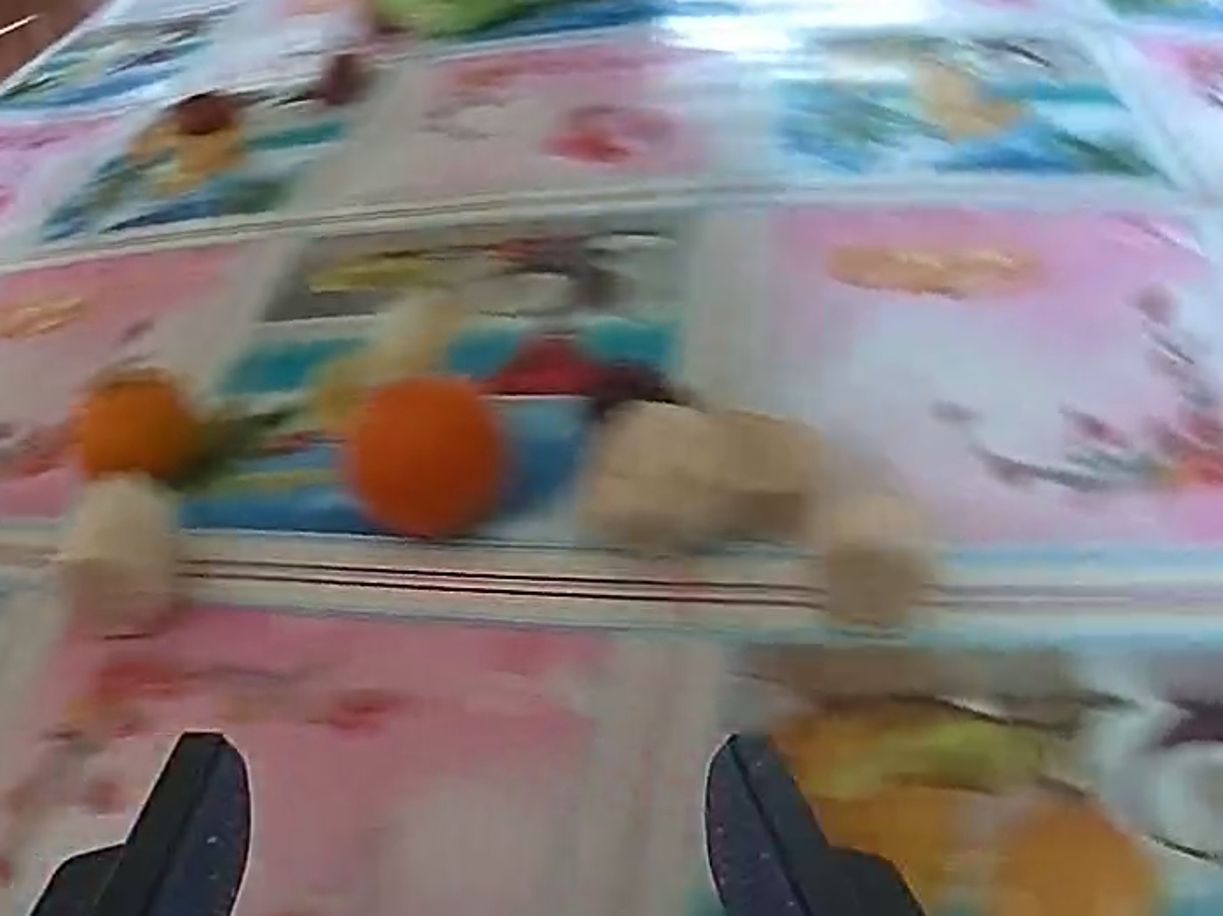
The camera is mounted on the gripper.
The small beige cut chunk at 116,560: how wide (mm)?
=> about 25 millimetres
